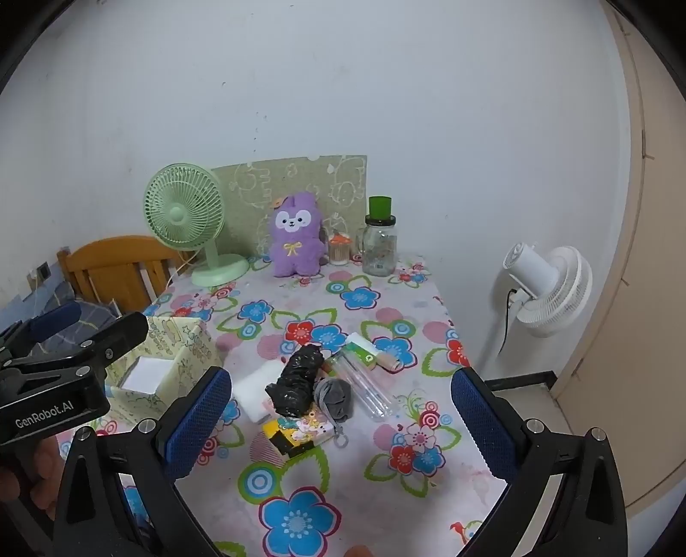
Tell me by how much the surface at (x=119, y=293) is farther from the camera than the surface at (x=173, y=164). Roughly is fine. 413 millimeters.
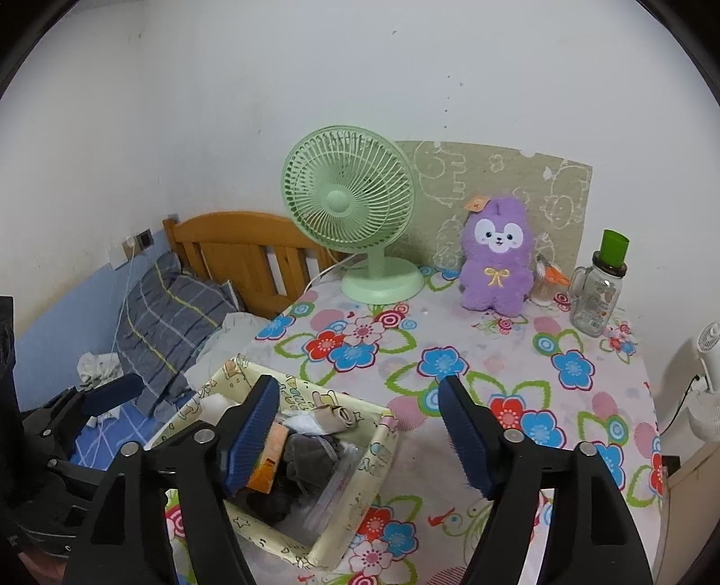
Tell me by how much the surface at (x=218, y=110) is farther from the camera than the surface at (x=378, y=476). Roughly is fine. 409 millimeters.
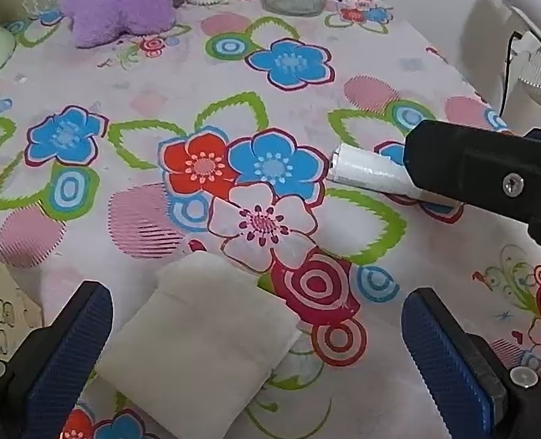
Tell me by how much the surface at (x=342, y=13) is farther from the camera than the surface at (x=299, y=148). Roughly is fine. 147 millimeters.
